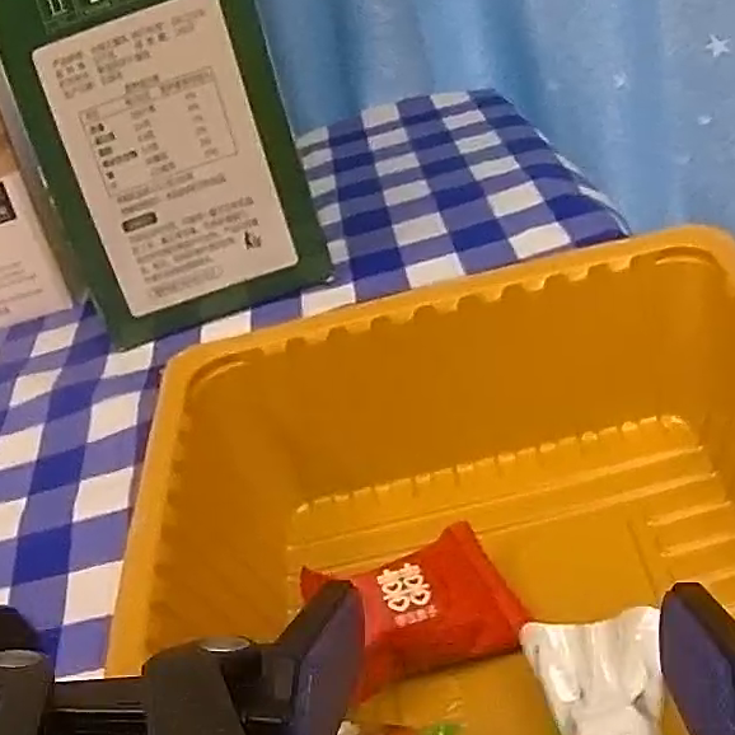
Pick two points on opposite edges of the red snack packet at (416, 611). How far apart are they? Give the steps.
Actual size ~ 3.6 cm
Edges: (398, 557), (437, 671)
Apparent size = sqrt((437 - 398)**2 + (671 - 557)**2) = 120 px
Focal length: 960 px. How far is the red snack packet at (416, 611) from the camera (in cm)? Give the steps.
Distance from the camera = focal length * actual size / apparent size = 960 * 3.6 / 120 = 28.8 cm
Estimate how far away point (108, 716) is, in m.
0.08
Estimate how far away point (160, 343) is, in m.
0.47
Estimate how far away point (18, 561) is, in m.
0.35
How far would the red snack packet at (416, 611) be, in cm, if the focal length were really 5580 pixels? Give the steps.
Distance from the camera = focal length * actual size / apparent size = 5580 * 3.6 / 120 = 167.4 cm
